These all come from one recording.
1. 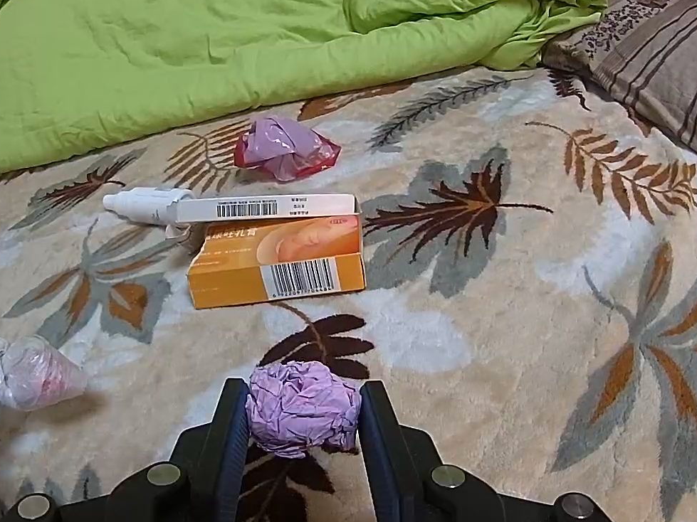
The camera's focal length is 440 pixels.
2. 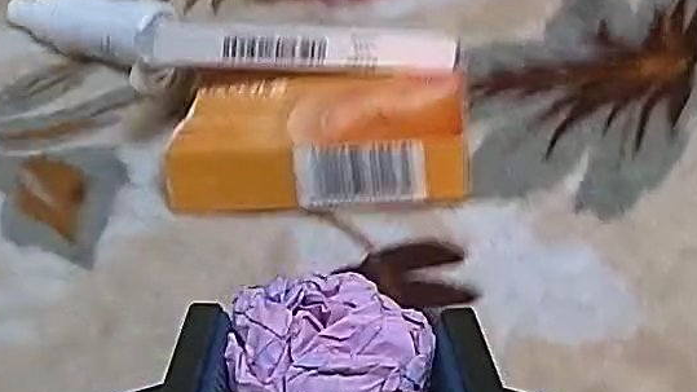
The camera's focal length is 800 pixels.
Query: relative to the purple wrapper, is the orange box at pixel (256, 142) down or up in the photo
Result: up
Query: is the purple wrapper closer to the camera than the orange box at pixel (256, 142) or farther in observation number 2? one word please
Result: closer
